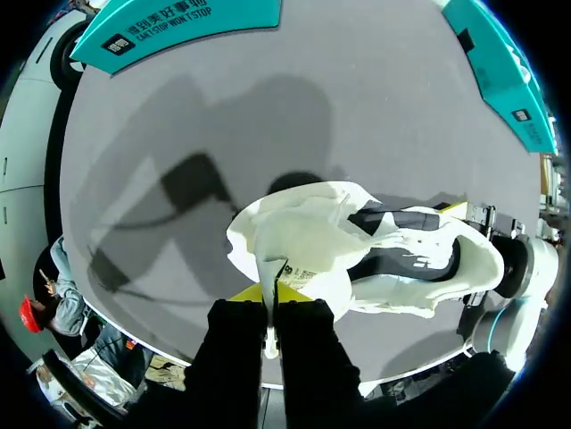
Which is the far one, the surface at (261, 96) or the surface at (123, 159)?
surface at (123, 159)
Could you check if the surface at (193, 337) is closer to the camera than 7.1 inches? Reply YES or NO.
NO.
what's the real distance the surface at (263, 89) to the surface at (246, 287)
(in inches) Round it. Just the number.
10
Could you estimate how far the surface at (263, 89) is from the camera (inches)? Round it. Just the number.
7
What's the camera's distance to the surface at (308, 61) (inches)? Round it. Just the number.
7
the depth at the surface at (369, 319) (inches)? Round it. Just the number.
9
is the surface at (246, 287) closer than 4 inches to the camera
Reply YES or NO.
NO.
